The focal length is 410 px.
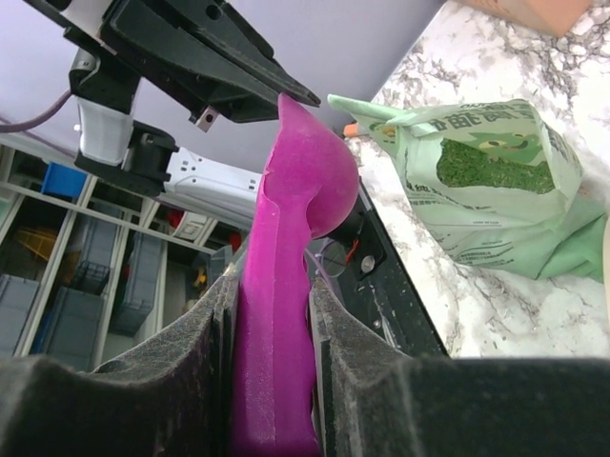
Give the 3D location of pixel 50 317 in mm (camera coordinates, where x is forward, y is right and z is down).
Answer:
(2010, -1277, 446)

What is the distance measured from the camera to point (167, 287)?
299.4 cm

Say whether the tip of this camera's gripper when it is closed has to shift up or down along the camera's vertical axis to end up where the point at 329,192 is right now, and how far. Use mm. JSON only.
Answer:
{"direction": "up", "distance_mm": 35}

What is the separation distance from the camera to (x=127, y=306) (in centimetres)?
237.6

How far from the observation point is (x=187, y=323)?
0.317ft

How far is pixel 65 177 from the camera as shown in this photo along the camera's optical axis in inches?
93.85

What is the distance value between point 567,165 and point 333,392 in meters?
0.308

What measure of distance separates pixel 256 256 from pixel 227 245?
282.3cm

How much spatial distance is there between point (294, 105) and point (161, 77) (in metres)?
0.107

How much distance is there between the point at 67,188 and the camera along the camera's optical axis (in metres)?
2.418

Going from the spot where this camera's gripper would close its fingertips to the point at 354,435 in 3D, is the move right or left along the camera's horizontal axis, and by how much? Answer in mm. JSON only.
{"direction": "right", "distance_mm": 17}

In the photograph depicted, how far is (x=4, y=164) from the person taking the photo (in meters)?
2.216

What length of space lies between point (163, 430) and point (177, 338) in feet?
0.093

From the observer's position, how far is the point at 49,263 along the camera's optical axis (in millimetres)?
2220

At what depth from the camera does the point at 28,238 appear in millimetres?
2349

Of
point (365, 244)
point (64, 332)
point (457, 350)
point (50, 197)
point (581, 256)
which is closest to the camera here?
point (581, 256)

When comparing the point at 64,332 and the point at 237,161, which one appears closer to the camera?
the point at 237,161

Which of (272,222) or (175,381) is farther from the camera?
(272,222)

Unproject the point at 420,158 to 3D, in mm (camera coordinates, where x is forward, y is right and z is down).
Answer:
(319, 88, -53)

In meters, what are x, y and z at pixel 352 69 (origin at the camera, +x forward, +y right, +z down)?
(0.835, 0.094, -0.321)

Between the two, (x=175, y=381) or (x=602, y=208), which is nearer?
(x=175, y=381)

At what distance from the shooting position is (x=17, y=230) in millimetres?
2350

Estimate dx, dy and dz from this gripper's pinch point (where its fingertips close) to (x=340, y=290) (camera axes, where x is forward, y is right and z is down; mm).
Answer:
(571, 72, 88)

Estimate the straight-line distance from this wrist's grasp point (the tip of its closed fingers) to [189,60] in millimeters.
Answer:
160

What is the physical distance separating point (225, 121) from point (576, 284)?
0.682 metres

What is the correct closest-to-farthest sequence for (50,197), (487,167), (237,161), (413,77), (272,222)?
(272,222) → (487,167) → (413,77) → (237,161) → (50,197)

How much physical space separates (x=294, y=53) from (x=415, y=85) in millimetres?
238
